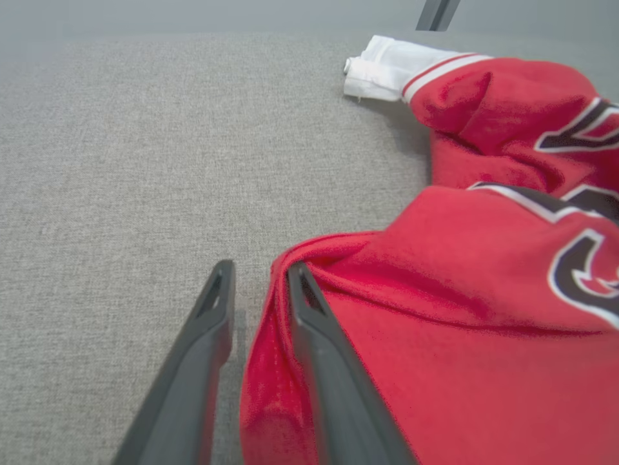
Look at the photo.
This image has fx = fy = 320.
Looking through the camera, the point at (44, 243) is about 13.5 centimeters away.
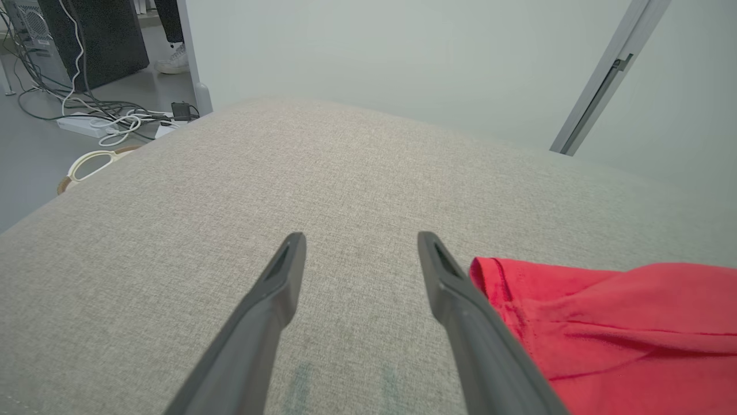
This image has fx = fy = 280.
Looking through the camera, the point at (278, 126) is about 33.9 centimeters away.
